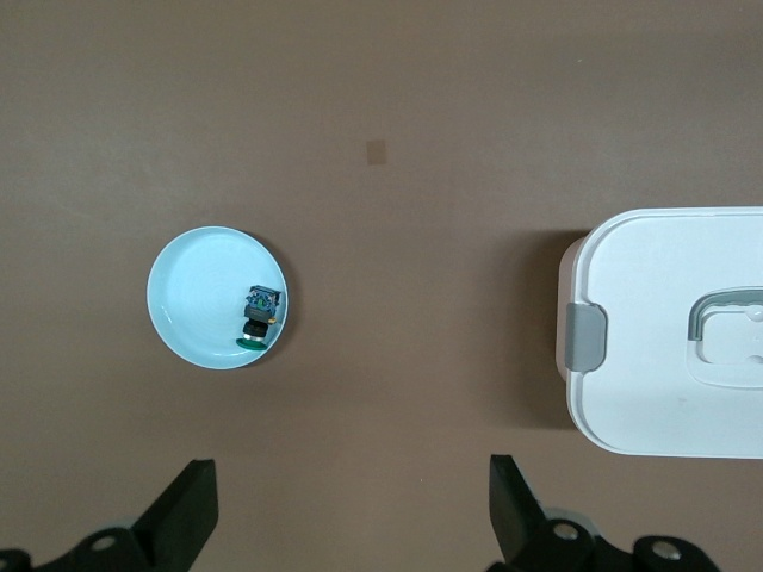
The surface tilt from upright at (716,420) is 89°.
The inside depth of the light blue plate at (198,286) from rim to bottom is 1.6cm.
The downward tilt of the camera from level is 82°.
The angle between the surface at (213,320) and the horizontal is 1°.
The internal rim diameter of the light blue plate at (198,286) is 17.1cm.
